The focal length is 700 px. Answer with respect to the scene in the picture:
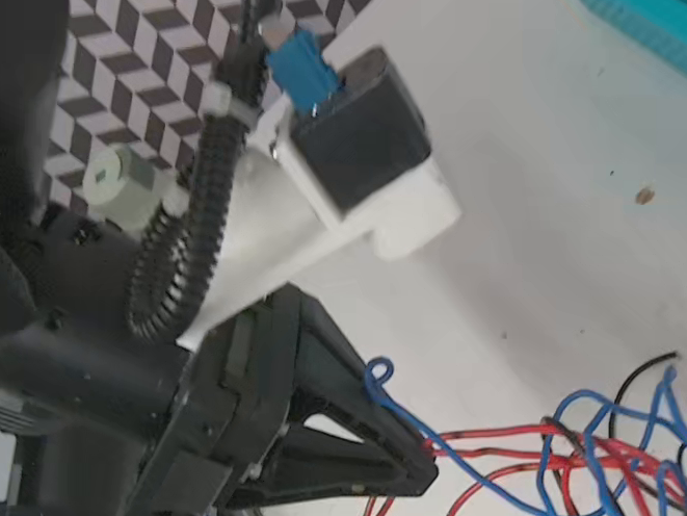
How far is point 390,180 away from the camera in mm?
186

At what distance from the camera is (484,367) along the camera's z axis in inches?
17.91

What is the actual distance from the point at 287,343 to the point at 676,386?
271 millimetres

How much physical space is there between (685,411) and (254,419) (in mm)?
285

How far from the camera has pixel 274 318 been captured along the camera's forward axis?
0.229m

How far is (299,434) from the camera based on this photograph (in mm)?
244

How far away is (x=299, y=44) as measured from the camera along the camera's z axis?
17.8 cm

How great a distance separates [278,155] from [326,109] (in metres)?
0.018

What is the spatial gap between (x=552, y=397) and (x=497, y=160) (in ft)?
0.601

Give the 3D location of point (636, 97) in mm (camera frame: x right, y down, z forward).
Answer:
(211, -105, 492)

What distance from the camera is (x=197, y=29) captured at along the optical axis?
662mm

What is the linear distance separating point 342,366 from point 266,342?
32 mm

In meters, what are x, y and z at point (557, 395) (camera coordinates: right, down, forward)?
(0.137, 0.083, 0.422)

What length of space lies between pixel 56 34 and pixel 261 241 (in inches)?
2.70

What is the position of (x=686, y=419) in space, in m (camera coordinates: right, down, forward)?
(0.198, 0.087, 0.375)

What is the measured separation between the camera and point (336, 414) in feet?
0.775

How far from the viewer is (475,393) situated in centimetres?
44.9

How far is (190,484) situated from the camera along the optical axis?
0.694ft
